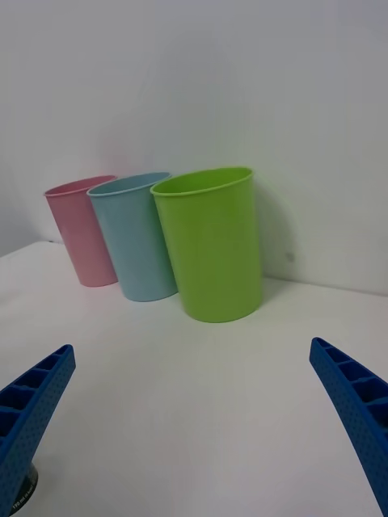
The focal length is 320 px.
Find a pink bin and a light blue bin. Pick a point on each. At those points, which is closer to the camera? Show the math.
Pink bin: at (74, 216), depth ~ 65.2 cm
Light blue bin: at (128, 220), depth ~ 55.0 cm
Comparison: 55.0 < 65.2
Answer: light blue bin
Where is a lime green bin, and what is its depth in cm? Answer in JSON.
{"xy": [210, 232], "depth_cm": 45.4}
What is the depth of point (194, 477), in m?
0.30
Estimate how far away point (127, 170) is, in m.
0.74
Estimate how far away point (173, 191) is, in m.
0.56
